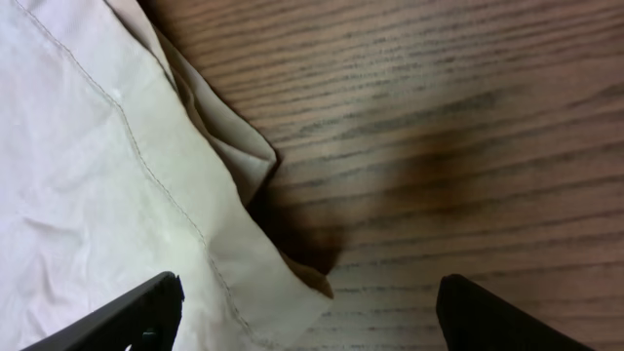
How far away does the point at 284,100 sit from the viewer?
13.2 cm

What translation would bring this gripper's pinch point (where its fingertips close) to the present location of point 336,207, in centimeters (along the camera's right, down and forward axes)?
(1.2, -2.1, 3.8)

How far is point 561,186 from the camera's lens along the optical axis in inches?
4.39

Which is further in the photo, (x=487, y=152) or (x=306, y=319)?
(x=306, y=319)

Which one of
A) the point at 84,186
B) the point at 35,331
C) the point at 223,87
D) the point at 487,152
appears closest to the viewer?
the point at 487,152

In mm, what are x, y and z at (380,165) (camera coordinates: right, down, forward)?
(28, -4, 126)

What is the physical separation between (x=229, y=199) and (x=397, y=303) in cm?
8.2

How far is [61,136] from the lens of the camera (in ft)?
0.519

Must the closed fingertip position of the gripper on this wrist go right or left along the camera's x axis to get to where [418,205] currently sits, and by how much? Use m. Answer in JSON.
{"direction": "right", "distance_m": 0.043}

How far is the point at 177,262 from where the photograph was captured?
14.9 cm

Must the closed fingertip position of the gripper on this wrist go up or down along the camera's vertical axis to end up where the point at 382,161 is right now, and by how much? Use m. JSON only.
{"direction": "up", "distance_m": 0.040}

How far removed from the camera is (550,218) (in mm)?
114

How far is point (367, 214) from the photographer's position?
5.12 inches

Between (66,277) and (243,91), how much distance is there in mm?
146

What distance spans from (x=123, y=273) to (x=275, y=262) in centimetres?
8.9

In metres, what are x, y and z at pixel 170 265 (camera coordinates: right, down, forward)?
(-0.067, 0.044, 0.151)

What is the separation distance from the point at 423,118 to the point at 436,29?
0.105ft

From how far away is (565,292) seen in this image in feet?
0.381

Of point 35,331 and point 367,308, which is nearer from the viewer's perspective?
point 367,308

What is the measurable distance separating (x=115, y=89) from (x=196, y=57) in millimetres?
40

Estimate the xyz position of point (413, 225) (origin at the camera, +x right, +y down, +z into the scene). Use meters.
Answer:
(0.042, 0.021, 0.126)

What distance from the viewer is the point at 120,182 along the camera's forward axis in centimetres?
15.2

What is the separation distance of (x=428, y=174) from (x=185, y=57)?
115mm

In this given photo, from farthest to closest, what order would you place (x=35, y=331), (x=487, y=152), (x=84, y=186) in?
1. (x=35, y=331)
2. (x=84, y=186)
3. (x=487, y=152)

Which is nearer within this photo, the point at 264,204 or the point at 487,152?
the point at 487,152

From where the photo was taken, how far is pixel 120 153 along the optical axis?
148mm

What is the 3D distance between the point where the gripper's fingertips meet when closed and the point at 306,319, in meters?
0.054
